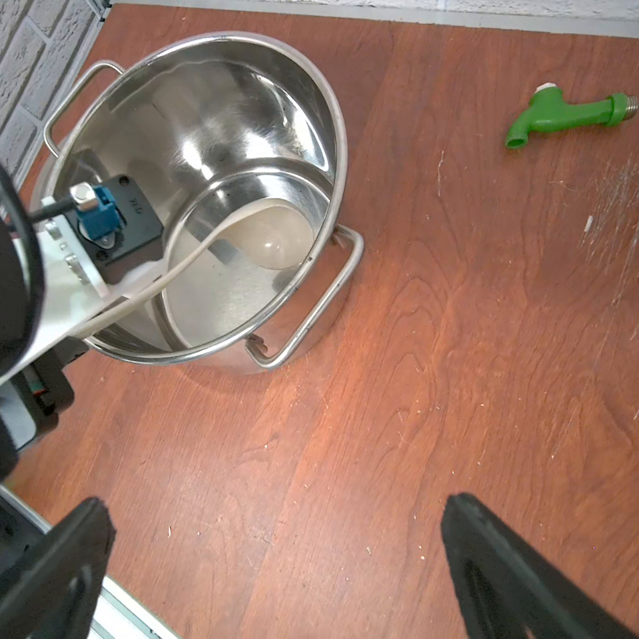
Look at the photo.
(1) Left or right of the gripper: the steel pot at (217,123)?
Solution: Left.
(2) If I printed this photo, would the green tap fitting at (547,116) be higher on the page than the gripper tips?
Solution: Yes.
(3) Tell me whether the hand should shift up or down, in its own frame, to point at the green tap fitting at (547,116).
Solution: Up.
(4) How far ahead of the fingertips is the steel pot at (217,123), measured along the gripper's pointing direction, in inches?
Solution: Approximately 15.5 in.
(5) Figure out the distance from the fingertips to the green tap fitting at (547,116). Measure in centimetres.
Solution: Approximately 44.7 cm.
